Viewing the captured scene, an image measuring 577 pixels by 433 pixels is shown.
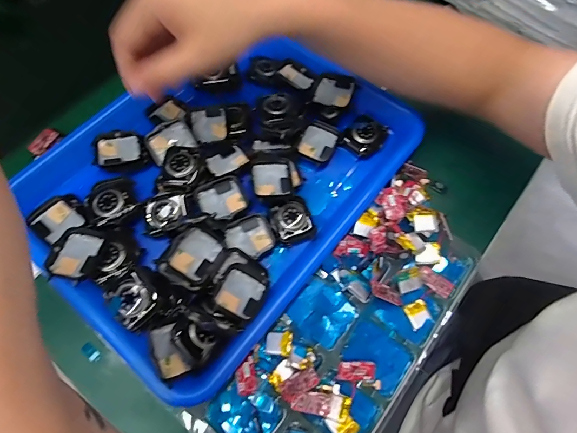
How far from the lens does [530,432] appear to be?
209 mm

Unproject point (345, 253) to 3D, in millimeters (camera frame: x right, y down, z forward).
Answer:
(49, 32, 315)

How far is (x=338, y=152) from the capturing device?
353 mm

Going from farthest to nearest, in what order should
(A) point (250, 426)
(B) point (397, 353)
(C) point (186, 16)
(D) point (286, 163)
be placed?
(D) point (286, 163) → (B) point (397, 353) → (A) point (250, 426) → (C) point (186, 16)

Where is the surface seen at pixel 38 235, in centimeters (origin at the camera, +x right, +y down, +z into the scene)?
(-20.6, 1.6, 27.9)

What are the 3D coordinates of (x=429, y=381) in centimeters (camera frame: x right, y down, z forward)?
(16.4, 19.5, 43.0)

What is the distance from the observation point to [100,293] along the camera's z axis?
0.856 feet

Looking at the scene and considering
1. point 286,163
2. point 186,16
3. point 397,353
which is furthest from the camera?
point 286,163

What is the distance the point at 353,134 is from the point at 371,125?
0.02 meters

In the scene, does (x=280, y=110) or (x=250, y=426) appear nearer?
(x=250, y=426)

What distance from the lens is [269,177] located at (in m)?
0.32

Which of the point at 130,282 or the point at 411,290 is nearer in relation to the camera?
the point at 130,282

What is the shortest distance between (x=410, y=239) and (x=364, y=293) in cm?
6.4

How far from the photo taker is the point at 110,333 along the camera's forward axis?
24.8 centimetres

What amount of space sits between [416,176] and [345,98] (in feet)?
0.34

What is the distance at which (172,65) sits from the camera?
257mm

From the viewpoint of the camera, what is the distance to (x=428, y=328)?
0.30 metres

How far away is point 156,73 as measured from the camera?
259mm

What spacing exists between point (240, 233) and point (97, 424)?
0.642ft

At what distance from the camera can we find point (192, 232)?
0.920 feet

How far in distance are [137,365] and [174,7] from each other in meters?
0.24

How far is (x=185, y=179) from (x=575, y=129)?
28.6 centimetres
